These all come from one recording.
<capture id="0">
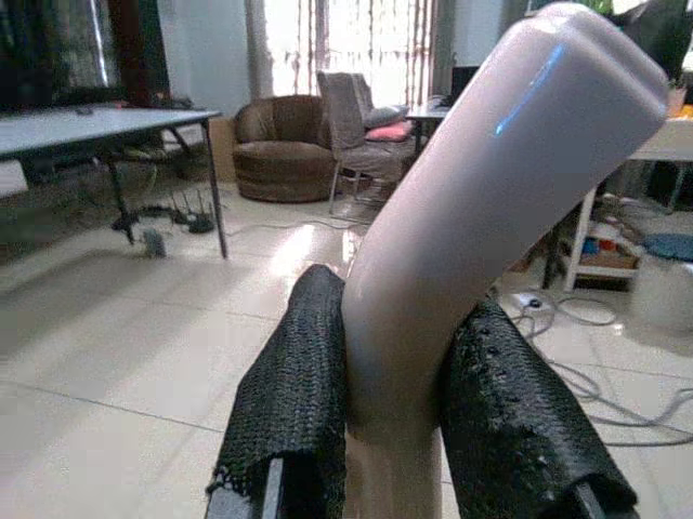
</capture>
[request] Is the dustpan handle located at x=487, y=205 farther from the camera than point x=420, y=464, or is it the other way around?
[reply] Point x=420, y=464 is farther.
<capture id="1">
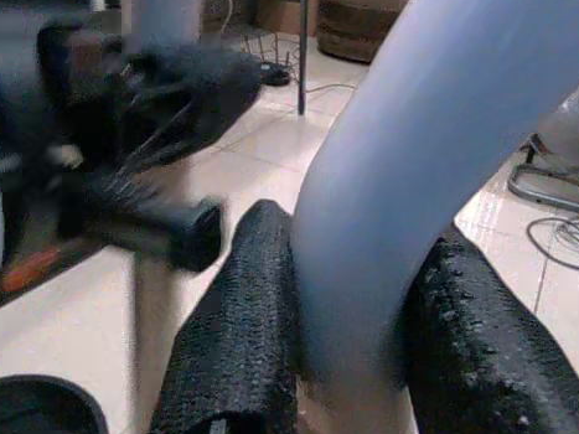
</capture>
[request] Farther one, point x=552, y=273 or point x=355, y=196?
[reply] I think point x=552, y=273.
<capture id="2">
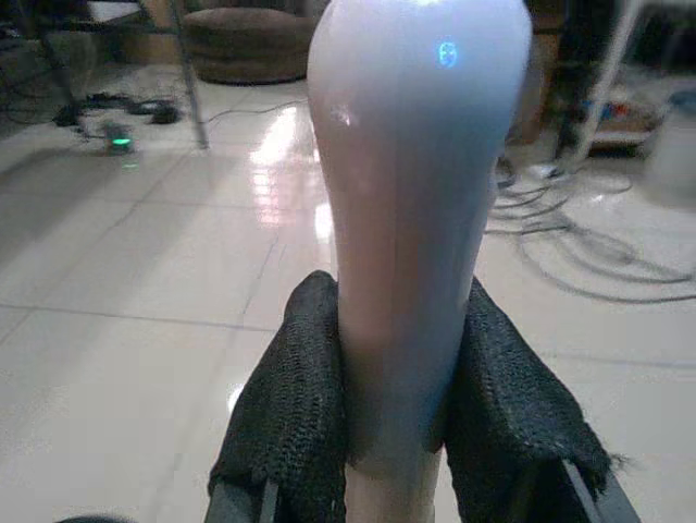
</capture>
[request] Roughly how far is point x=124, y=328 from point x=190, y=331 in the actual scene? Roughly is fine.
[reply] Best guess: 15 cm.
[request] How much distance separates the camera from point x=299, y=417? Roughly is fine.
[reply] Its depth is about 6 cm.
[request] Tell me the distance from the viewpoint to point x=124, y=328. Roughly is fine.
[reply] It's roughly 98 cm from the lens.
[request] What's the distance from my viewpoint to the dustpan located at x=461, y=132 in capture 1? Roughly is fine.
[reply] About 6 cm from the camera.
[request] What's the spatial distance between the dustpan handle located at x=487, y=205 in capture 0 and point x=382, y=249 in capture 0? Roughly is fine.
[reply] Looks like 2 cm.
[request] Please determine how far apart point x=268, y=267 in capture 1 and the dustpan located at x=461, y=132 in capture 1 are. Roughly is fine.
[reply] ~3 cm
